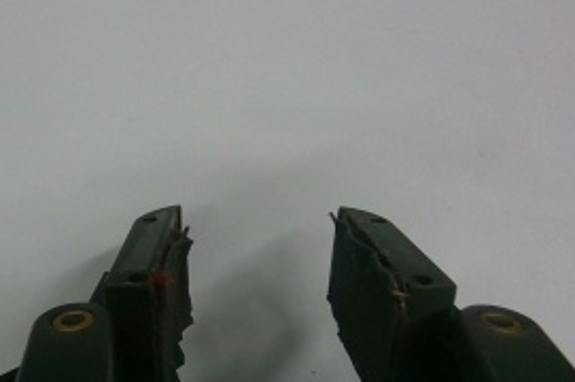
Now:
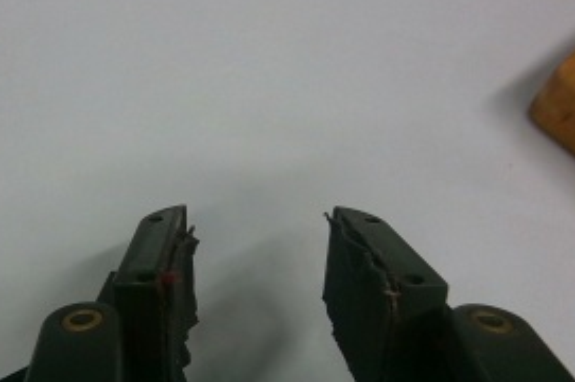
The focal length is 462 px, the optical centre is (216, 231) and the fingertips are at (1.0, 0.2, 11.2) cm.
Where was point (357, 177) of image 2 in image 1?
[361, 172]
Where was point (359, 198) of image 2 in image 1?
[364, 193]
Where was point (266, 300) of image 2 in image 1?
[273, 298]
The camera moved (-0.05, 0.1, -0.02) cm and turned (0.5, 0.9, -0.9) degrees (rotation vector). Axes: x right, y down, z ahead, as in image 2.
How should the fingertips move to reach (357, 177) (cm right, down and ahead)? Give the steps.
Match in image 1: (361, 172)
Lens distortion: small
Without the rotation = (361, 172) rotated by (-0.5, -0.9, 0.9) degrees = (354, 179)
Disparity in x = 354 - 357 = -3 px, too small to triangulate
Depth by eye ~ 14.3 cm
Right of the camera = (x - centre x) * depth / focal length = (357 - 216) * 14.3 / 462 = 4.4 cm
Down from the camera = (y - centre y) * depth / focal length = (177 - 231) * 14.3 / 462 = -1.7 cm
Offset = (right, down, depth) - fingertips = (4.4, -1.7, 14.3) - (1.0, 0.2, 11.2) = (3.4, -1.9, 3.1) cm
Would the fingertips close on that exact spot? no
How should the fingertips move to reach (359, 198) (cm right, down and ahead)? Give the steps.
Match in image 1: (364, 193)
Lens distortion: small
Without the rotation = (364, 193) rotated by (-0.5, -0.9, 0.9) degrees = (356, 199)
Disparity in x = 356 - 359 = -3 px, too small to triangulate
Depth by eye ~ 13.9 cm
Right of the camera = (x - centre x) * depth / focal length = (359 - 216) * 13.9 / 462 = 4.3 cm
Down from the camera = (y - centre y) * depth / focal length = (198 - 231) * 13.9 / 462 = -1.0 cm
Offset = (right, down, depth) - fingertips = (4.3, -1.0, 13.9) - (1.0, 0.2, 11.2) = (3.3, -1.2, 2.7) cm
Would the fingertips close on that exact spot? no
